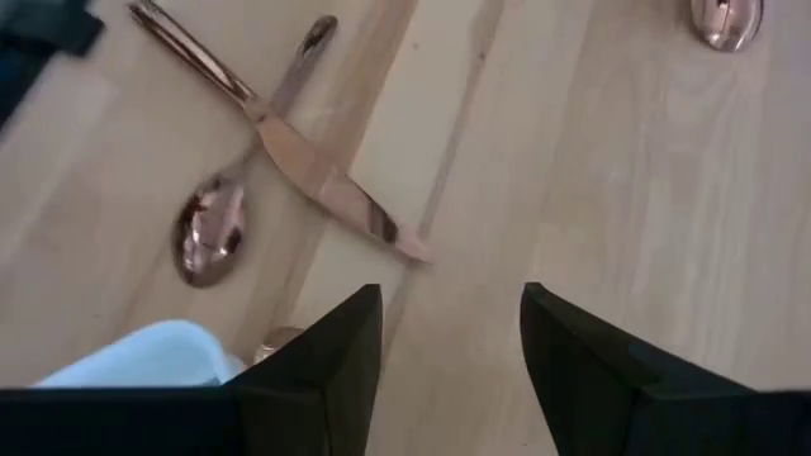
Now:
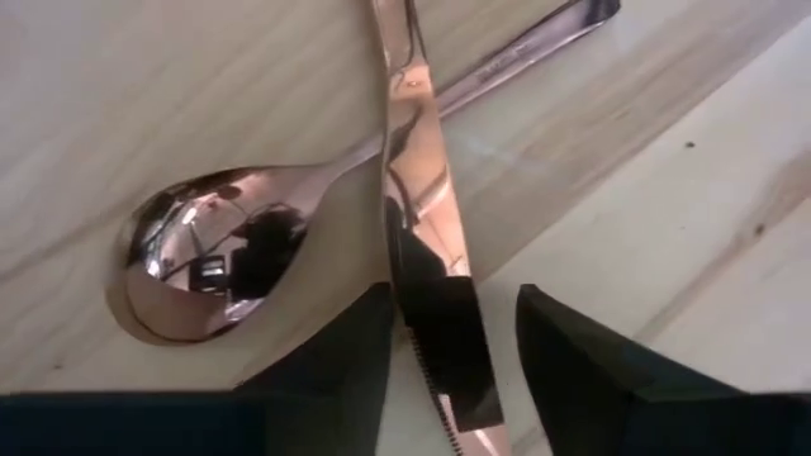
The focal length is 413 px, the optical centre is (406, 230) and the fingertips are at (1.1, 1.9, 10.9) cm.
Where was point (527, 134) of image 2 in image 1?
[331, 96]
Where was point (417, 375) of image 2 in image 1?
[343, 232]
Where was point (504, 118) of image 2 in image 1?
[316, 97]
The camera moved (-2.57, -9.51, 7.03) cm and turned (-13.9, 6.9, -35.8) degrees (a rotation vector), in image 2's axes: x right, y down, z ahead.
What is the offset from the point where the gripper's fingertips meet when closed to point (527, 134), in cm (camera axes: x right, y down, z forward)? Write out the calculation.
Match in image 1: (331, 96)
Lens distortion: small
With the camera's turn undone = (331, 96) rotated by (13.9, -6.9, 35.8) degrees = (409, -63)
Shift in y = -63 − 134 = -197 px
Pixels from centre = -63 − 230 = -293 px
Depth = (focal length × move down − pixels from centre × move ahead) / shift = (413 × (-9.51) − (-293) × 7.03) / (-197) = (-3927.63 − (-2059.79)) / (-197) = -1867.84 / (-197) = 9.5 cm
Right of the camera = (x − centre x) × depth / focal length = (527 − 406) × 9.5 / 413 = 2.8 cm
Down from the camera = (y − centre y) × depth / focal length = (134 − 230) × 9.5 / 413 = -2.2 cm
Offset = (right, down, depth) − fingertips = (2.8, -2.2, 9.5) − (1.1, 1.9, 10.9) = (1.7, -4.1, -1.4) cm
Would the fingertips close on that exact spot? no
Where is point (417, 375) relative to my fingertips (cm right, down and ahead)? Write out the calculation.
Match in image 1: (343, 232)
Lens distortion: small
With the camera's turn undone = (343, 232) rotated by (13.9, -6.9, 35.8) degrees = (334, 79)
Shift in y = 79 − 375 = -296 px
Pixels from centre = 79 − 230 = -151 px
Depth = (focal length × move down − pixels from centre × move ahead) / shift = (413 × (-9.51) − (-151) × 7.03) / (-296) = (-3927.63 − (-1061.53)) / (-296) = -2866.1 / (-296) = 9.7 cm
Right of the camera = (x − centre x) × depth / focal length = (417 − 406) × 9.7 / 413 = 0.3 cm
Down from the camera = (y − centre y) × depth / focal length = (375 − 230) × 9.7 / 413 = 3.4 cm
Offset = (right, down, depth) − fingertips = (0.3, 3.4, 9.7) − (1.1, 1.9, 10.9) = (-0.8, 1.5, -1.2) cm
Would the fingertips close on that exact spot? maybe
